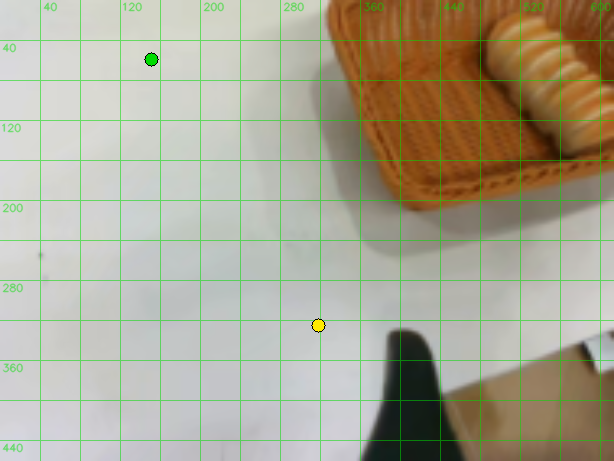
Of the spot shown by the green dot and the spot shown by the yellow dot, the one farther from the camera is the spot shown by the green dot.
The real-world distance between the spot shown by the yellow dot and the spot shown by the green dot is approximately 0.293 meters.
